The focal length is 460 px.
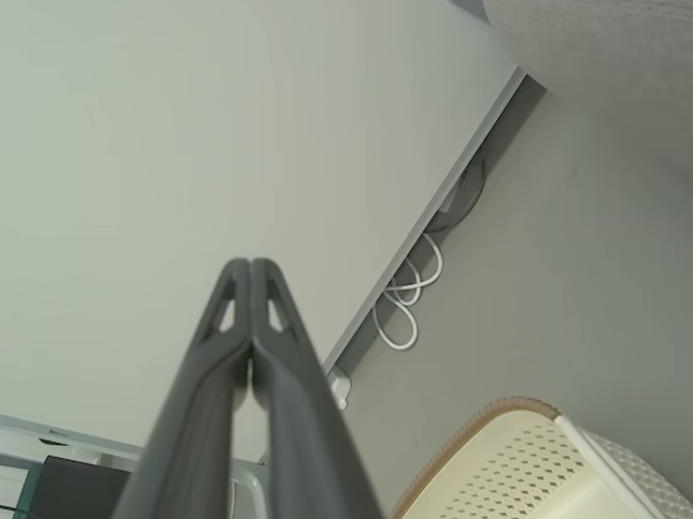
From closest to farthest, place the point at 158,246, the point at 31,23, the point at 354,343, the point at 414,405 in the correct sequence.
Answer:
1. the point at 31,23
2. the point at 158,246
3. the point at 414,405
4. the point at 354,343

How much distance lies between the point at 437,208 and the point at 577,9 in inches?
19.75

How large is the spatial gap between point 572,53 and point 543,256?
0.397 metres

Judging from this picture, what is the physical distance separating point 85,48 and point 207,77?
158 millimetres

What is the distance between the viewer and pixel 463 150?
29.51 inches

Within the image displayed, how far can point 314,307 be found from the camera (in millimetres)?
817

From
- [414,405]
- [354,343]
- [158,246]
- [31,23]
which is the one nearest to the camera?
[31,23]

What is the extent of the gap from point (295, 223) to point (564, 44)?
47.5 centimetres

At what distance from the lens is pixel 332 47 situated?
61.5 cm

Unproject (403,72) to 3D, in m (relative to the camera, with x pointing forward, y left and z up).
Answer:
(0.662, -0.078, 0.262)

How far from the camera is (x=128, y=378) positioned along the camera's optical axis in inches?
30.78

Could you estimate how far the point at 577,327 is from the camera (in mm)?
596

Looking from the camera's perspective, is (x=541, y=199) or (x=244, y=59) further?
(x=541, y=199)

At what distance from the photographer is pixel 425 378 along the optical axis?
2.551ft

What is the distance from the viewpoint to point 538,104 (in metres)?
0.768

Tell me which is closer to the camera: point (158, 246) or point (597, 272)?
point (597, 272)

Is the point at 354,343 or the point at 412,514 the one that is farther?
the point at 354,343

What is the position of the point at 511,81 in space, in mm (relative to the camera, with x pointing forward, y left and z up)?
(716, -237, 262)

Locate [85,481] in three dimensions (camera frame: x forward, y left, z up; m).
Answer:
(1.918, 1.184, -1.032)

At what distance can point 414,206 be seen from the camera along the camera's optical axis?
77.3 centimetres

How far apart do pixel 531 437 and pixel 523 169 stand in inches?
16.44

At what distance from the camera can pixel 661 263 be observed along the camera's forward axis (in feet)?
1.778

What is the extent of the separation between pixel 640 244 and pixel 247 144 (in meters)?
0.492
